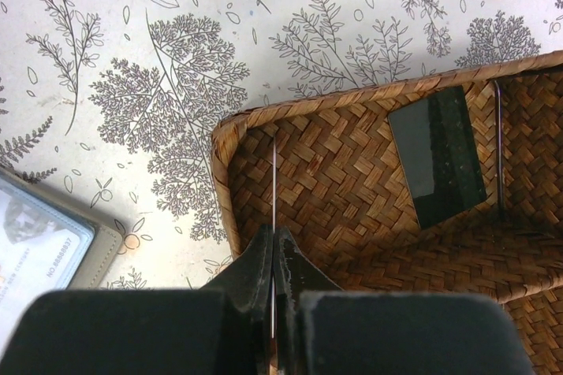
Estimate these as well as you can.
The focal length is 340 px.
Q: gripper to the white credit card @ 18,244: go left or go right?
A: Left, I think.
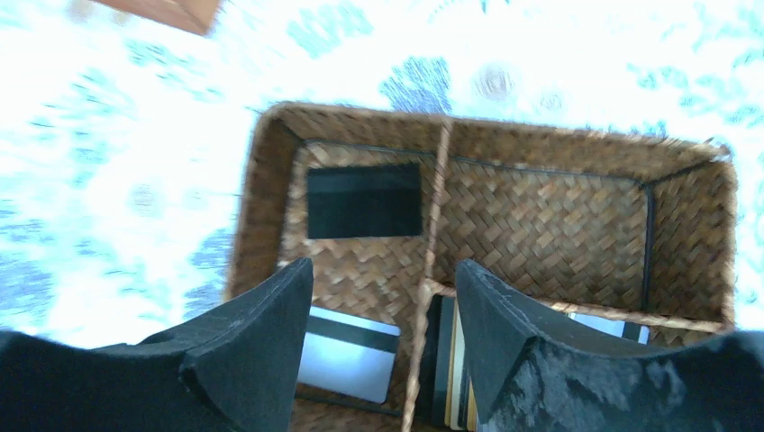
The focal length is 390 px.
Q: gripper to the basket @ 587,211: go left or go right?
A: Right, I think.
